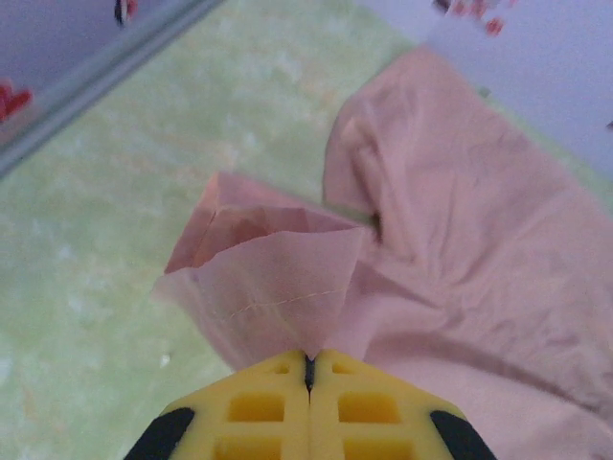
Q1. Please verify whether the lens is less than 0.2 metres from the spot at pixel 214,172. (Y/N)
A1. N

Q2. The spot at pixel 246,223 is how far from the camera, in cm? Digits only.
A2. 29.4

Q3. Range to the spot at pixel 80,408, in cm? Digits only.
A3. 25.2

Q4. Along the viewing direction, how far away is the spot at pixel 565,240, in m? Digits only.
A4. 0.486

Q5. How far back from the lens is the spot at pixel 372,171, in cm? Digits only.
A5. 40.1

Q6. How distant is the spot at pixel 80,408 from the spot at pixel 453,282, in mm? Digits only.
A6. 343

